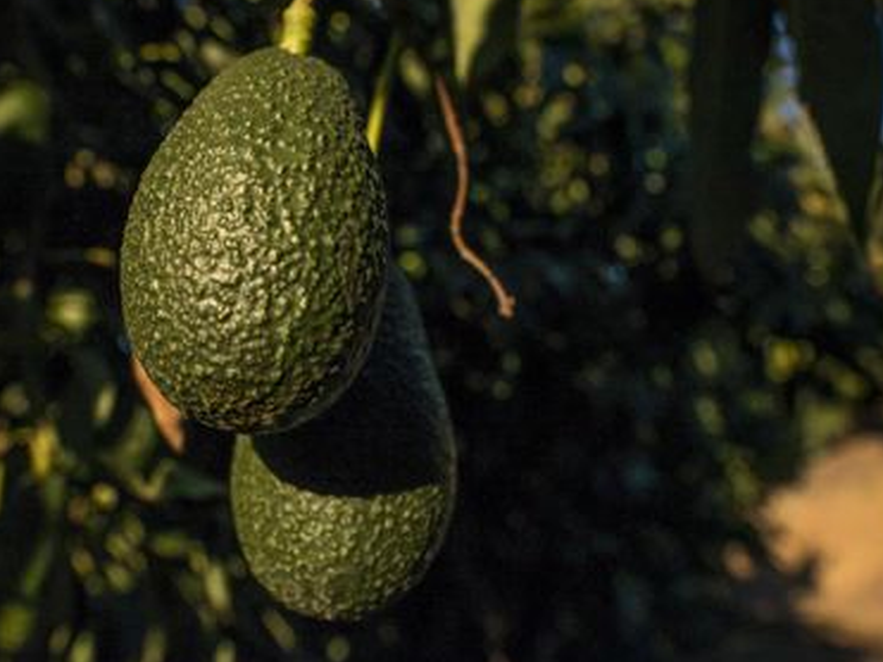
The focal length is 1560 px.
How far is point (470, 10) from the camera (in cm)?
59.6
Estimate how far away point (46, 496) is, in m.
0.59
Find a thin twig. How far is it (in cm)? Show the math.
Location: (462, 203)
Edge pixels: (436, 79), (503, 317)
Size in the image = sqrt((503 - 436)**2 + (317 - 79)**2) = 247 px
True size ~ 7.0 cm
Distance = focal length * true size / size in the image = 1560 * 7.0 / 247 = 44.2 cm
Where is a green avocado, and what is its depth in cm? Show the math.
Location: (258, 248)
Edge pixels: (234, 429), (286, 53)
Size in the image = sqrt((286 - 234)**2 + (429 - 53)**2) = 380 px
True size ~ 9.5 cm
Distance = focal length * true size / size in the image = 1560 * 9.5 / 380 = 39.0 cm
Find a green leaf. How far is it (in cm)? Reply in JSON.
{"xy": [727, 67], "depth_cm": 58.1}
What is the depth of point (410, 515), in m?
0.44
